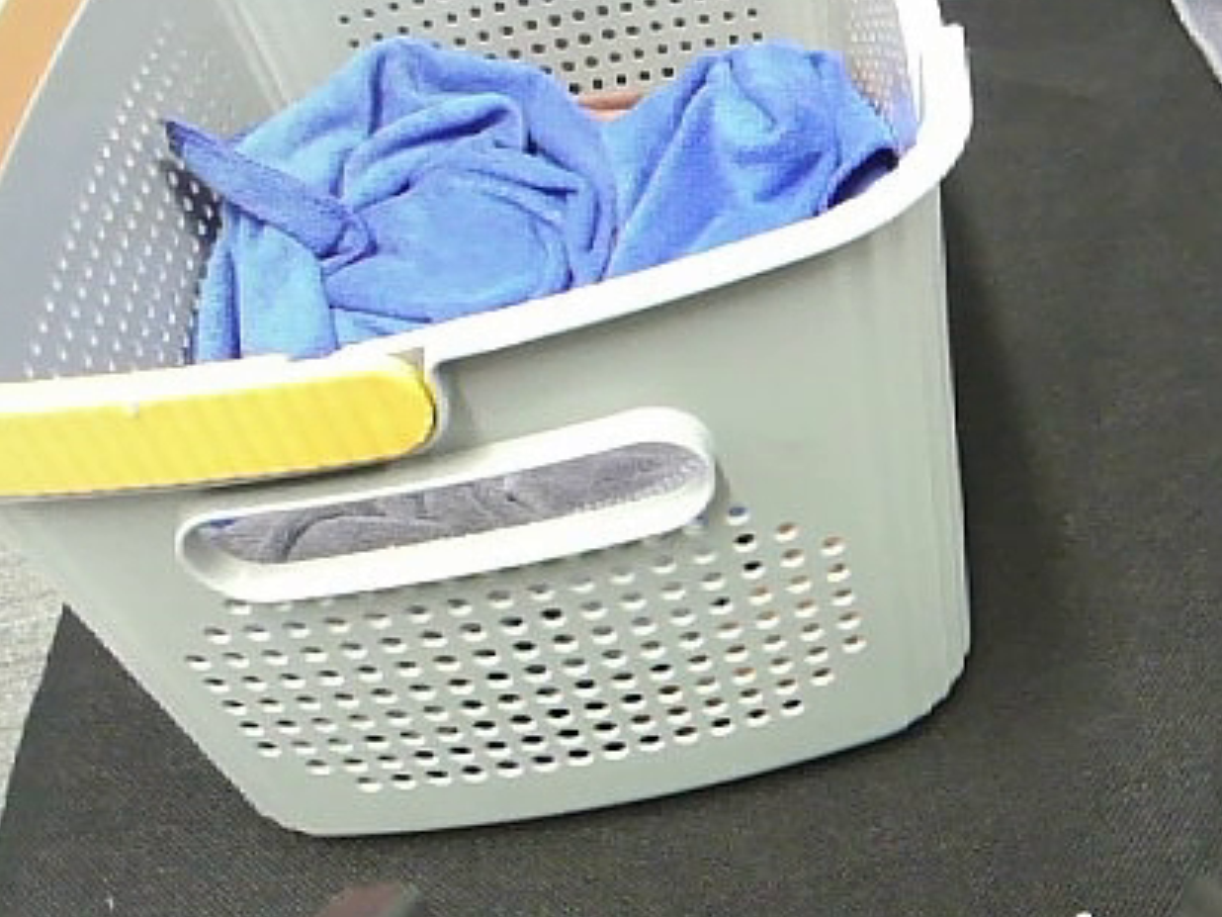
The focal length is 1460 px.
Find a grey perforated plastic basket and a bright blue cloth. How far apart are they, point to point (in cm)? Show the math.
Grey perforated plastic basket: pixel (760, 621), depth: about 38.0 cm
Bright blue cloth: pixel (437, 185), depth: about 52.8 cm
Offset in the image plane: about 19.6 cm
Depth offset = 52.8 - 38.0 = 14.8 cm
Straight-line distance = sqrt(offset in the image plane^2 + depth offset^2) = sqrt(19.6^2 + 14.8^2) = 24.6 cm
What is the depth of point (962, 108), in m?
0.315
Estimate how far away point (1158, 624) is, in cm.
45.4
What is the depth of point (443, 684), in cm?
38.1
